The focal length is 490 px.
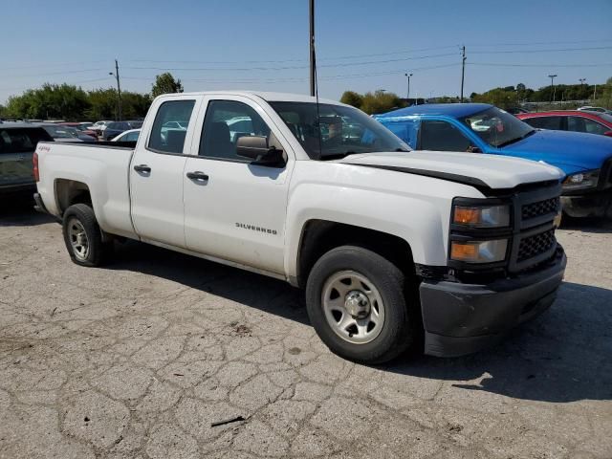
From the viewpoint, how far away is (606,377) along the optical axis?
3232 mm

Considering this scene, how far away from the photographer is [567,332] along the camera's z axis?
12.8ft

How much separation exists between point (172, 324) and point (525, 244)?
2806 millimetres

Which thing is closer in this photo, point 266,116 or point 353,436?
point 353,436

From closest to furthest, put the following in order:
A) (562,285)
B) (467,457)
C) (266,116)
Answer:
(467,457), (266,116), (562,285)

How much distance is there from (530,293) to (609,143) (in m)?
5.41

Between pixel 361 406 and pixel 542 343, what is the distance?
165 cm

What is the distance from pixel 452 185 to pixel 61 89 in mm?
88660

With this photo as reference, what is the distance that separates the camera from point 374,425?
2.77 meters

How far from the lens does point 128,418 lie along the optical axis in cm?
285

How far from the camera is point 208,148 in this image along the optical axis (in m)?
4.29

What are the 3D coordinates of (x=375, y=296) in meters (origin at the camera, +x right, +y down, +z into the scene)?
(0.46, 0.44, 3.24)

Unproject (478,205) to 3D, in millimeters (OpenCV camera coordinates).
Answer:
(997, -141, 2844)

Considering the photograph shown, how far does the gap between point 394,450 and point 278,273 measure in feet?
5.53

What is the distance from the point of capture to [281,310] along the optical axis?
4.44m

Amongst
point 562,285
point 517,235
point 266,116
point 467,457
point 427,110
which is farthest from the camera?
point 427,110

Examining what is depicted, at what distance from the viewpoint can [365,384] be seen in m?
3.18

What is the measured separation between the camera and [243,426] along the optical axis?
2764 millimetres

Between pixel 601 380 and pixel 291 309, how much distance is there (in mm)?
2422

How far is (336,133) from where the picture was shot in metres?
4.11

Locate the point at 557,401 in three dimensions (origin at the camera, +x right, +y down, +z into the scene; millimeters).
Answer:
(1519, 1039, 2979)

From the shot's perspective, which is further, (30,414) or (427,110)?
(427,110)
